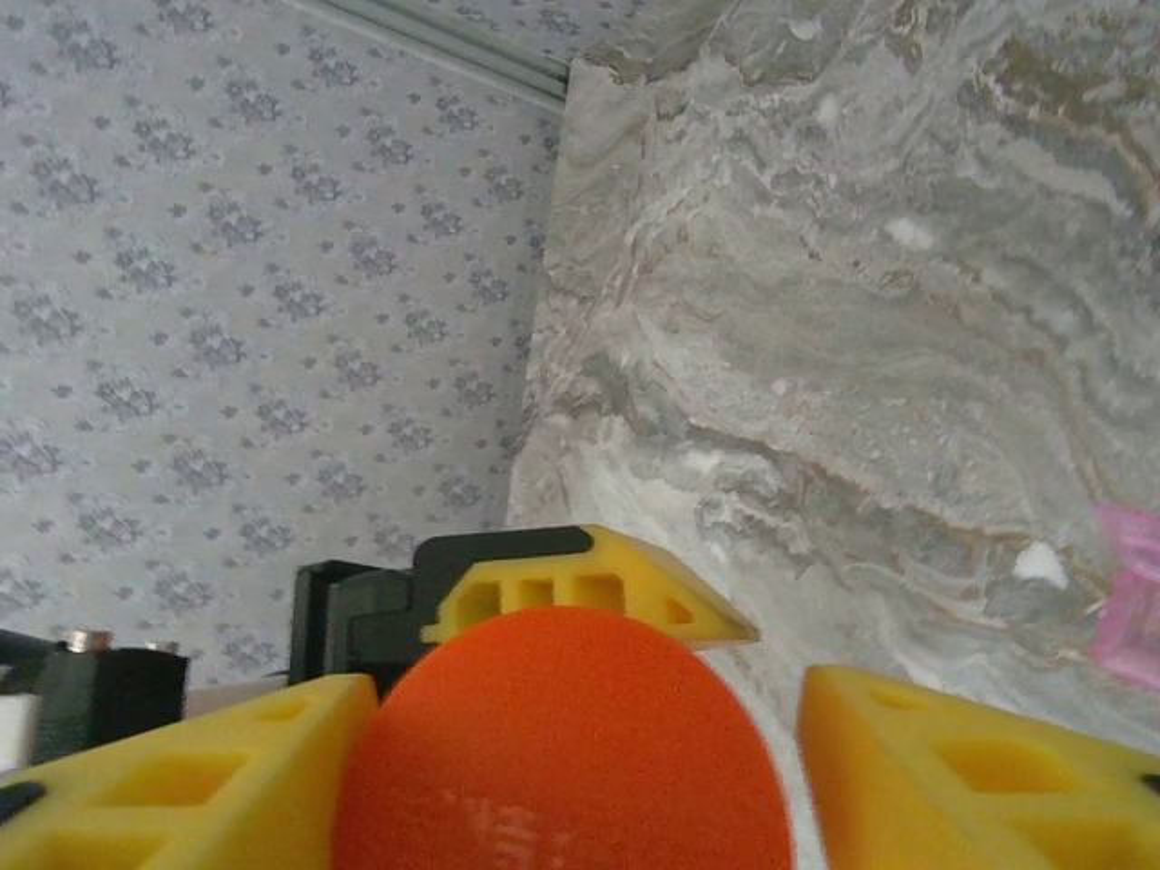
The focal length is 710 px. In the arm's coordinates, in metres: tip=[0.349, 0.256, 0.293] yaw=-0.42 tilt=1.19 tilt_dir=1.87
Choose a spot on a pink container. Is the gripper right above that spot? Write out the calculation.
Pink container: at (1126, 651)
Going straight down, the gripper lands at: (590, 703)
Error right in the picture ≈ -0.039 m, after correcting for the viewing angle (in raw pixels, the point is right of the landing spot)
Error up in the picture ≈ 0.010 m
Picture right, in the arm's axes = (cos(yaw), sin(yaw)) = (cos(-0.42), sin(-0.42)) = (0.913, -0.408)
Picture up, in the arm's axes = (-sin(yaw), cos(yaw)) = (0.408, 0.913)
Move = error right × picture right + error up × picture up = -0.039 × (0.913, -0.408) + 0.010 × (0.408, 0.913) = (-0.032, 0.025) m
Goal = tip + move = (0.349, 0.256) + (-0.032, 0.025) = (0.317, 0.281) m
Distance to move = √((-0.032)² + 0.025²) = 0.041 m
Lined up (within 0.02 m)? 0.041 ≥ 0.02, so no
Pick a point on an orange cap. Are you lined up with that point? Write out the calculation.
Orange cap: at (562, 738)
Going straight down, the gripper lands at: (590, 703)
Error right in the picture ≈ 0.016 m, after correcting for the viewing angle (in raw pixels, the point is left of the landing spot)
Error up in the picture ≈ -0.003 m
Picture right, in the arm's axes = (cos(yaw), sin(yaw)) = (cos(-0.42), sin(-0.42)) = (0.913, -0.408)
Picture up, in the arm's axes = (-sin(yaw), cos(yaw)) = (0.408, 0.913)
Move = error right × picture right + error up × picture up = 0.016 × (0.913, -0.408) + (-0.003) × (0.408, 0.913) = (0.013, -0.009) m
Goal = tip + move = (0.349, 0.256) + (0.013, -0.009) = (0.362, 0.247) m
Distance to move = √(0.013² + (-0.009)²) = 0.016 m
Lined up (within 0.02 m)? 0.016 < 0.02, so yes
